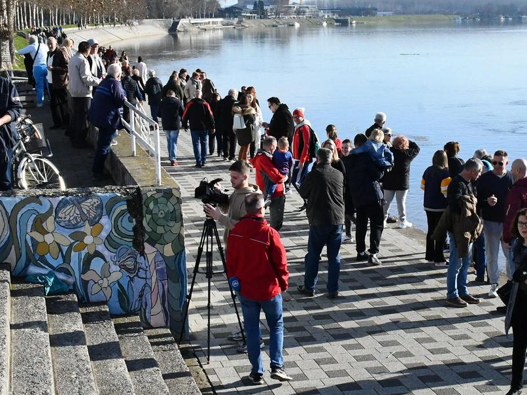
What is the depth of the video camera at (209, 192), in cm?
871.1
